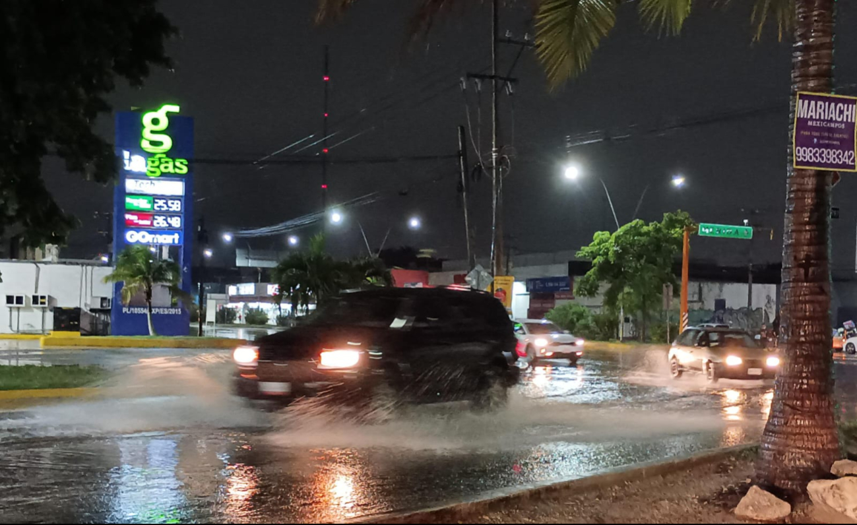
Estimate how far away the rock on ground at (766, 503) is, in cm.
527.0
